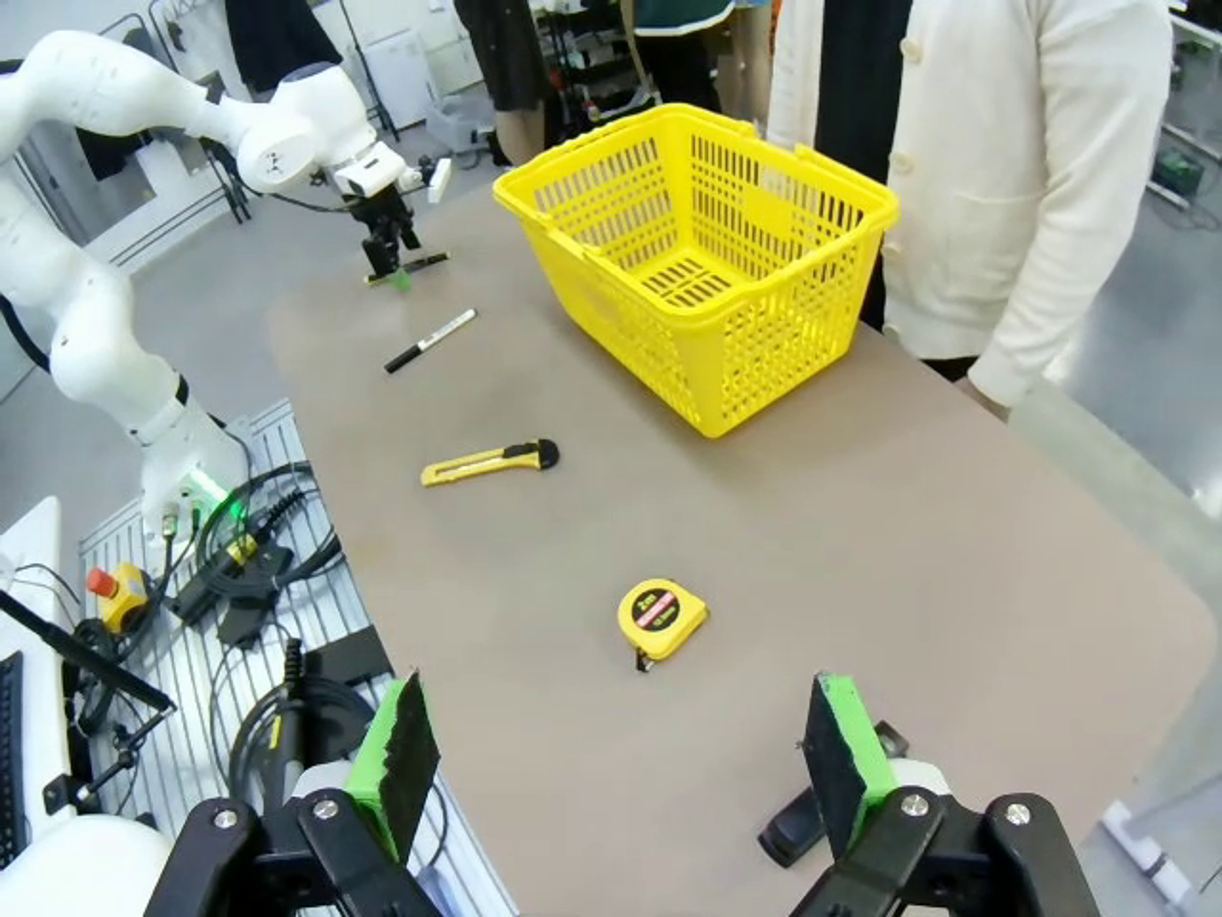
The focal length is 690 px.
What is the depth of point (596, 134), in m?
0.719
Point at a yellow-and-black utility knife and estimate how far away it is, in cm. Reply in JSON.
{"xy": [541, 453], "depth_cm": 67.7}
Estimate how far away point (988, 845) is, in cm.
7.9
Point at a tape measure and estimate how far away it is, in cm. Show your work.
Location: (659, 612)
Edge pixels: (630, 642), (684, 588)
Size in pixels = √((684 − 630)² + (642 − 588)²) = 76 px
Real size ≈ 6.0 cm
Distance from the camera = focal length × real size ÷ size in pixels = 690 × 6.0 ÷ 76 = 54.5 cm
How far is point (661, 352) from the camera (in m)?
0.595
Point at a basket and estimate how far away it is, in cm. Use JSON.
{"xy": [711, 253], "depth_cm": 81.8}
